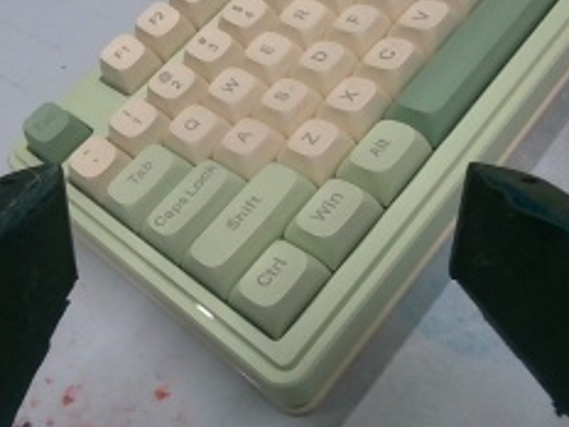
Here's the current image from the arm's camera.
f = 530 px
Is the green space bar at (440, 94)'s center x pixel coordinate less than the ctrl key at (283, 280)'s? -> No.
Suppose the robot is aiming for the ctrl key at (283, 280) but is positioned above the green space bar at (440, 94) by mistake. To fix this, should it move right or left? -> Left.
